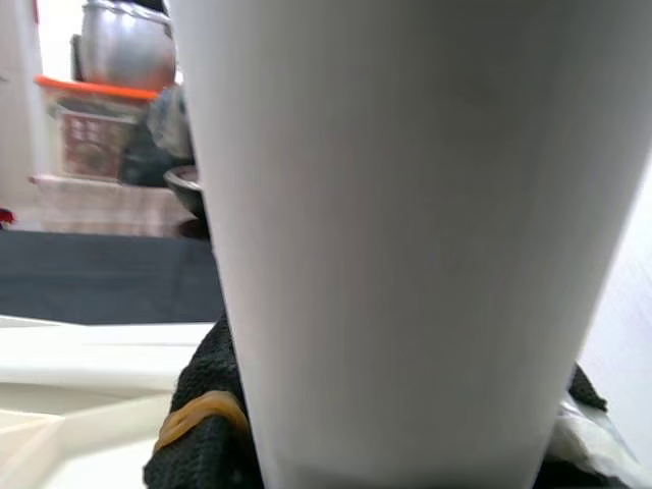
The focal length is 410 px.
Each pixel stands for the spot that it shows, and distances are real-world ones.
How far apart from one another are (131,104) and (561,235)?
114.5 cm

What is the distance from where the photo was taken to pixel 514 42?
0.125 feet

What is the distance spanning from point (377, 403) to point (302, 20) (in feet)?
0.158

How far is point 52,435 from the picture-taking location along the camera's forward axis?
0.296 metres

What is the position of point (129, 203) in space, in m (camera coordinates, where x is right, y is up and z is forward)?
(-0.498, 0.093, 1.049)

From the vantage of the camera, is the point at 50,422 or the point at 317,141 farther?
the point at 50,422

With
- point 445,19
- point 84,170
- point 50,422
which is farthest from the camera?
point 84,170

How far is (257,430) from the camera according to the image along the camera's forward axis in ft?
0.215

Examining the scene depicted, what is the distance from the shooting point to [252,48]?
0.043 metres

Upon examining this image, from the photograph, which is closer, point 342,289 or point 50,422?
point 342,289

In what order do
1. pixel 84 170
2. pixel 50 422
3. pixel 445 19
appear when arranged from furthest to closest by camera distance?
pixel 84 170 > pixel 50 422 > pixel 445 19

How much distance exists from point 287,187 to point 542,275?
0.032 metres

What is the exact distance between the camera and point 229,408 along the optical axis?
0.065m

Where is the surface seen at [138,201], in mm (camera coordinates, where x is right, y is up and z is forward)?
(-478, 98, 1051)

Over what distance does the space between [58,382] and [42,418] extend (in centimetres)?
3.6

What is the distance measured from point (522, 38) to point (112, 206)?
115.3cm

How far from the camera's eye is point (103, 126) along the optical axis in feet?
3.354

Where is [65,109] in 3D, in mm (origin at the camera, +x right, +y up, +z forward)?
(-637, 319, 1009)

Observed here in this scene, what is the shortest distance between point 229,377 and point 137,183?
1.104 metres

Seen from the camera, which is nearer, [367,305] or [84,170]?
[367,305]

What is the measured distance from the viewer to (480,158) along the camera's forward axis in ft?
0.138

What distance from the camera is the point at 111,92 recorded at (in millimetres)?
1006

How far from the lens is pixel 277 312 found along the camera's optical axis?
56 mm
